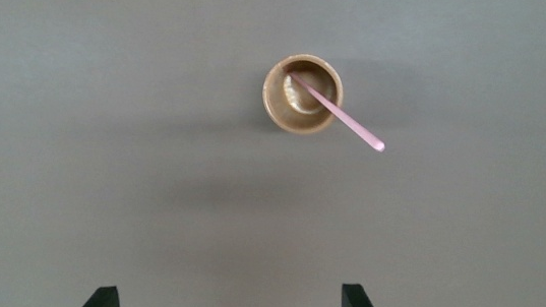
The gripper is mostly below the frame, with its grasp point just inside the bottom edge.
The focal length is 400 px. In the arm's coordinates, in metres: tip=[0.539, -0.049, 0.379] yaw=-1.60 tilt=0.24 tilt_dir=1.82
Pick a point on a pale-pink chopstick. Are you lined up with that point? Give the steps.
Pale-pink chopstick: at (341, 115)
Where the gripper would land: (310, 143)
Offset right in the picture: about 0.040 m
Offset up in the picture: about 0.052 m
Picture right, in the arm's axes = (cos(yaw), sin(yaw)) = (cos(-1.60), sin(-1.60)) = (-0.029, -1.000)
Picture up, in the arm's axes = (-sin(yaw), cos(yaw)) = (1.000, -0.029)
Move = offset right * picture right + offset up * picture up = 0.040 * (-0.029, -1.000) + 0.052 * (1.000, -0.029) = (0.051, -0.042) m
New position = tip + move = (0.539, -0.049) + (0.051, -0.042) = (0.590, -0.091) m
Distance to move = sqrt(0.051^2 + (-0.042)^2) = 0.066 m
Lined up (within 0.02 m)? 0.066 >= 0.02, so no
